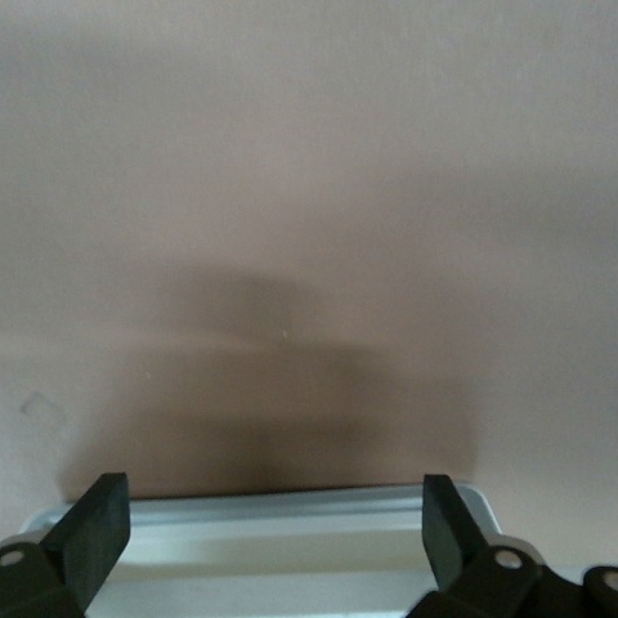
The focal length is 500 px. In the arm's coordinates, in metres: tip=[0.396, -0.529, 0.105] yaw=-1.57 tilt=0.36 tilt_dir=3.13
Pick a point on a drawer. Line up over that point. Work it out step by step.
Drawer: pixel (278, 520)
Where the gripper would land: (287, 336)
Error right in the picture ≈ -0.010 m
Error up in the picture ≈ -0.121 m
Picture right, in the arm's axes = (cos(yaw), sin(yaw)) = (cos(-1.57), sin(-1.57)) = (0.001, -1.000)
Picture up, in the arm's axes = (-sin(yaw), cos(yaw)) = (1.000, 0.001)
Move = error right · picture right + error up · picture up = -0.010 · (0.001, -1.000) + (-0.121) · (1.000, 0.001) = (-0.121, 0.010) m
Target = tip + move = (0.396, -0.529) + (-0.121, 0.010) = (0.275, -0.519) m
Length of the move = √((-0.121)² + 0.010²) = 0.121 m
Lined up to begin with (within 0.02 m)? 0.121 ≥ 0.02, so no
